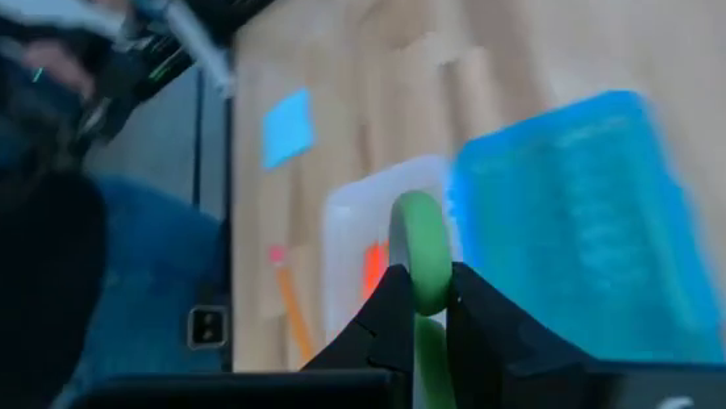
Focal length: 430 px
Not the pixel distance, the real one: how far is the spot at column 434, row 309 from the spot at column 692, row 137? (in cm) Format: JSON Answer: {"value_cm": 27.0}
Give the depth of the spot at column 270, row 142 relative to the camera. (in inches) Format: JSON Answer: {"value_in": 21.7}
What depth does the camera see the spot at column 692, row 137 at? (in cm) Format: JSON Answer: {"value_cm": 26.3}
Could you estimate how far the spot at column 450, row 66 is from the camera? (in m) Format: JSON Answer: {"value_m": 0.398}
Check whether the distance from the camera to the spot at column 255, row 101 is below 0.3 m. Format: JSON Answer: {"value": false}
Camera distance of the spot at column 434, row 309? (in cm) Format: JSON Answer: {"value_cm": 9.2}
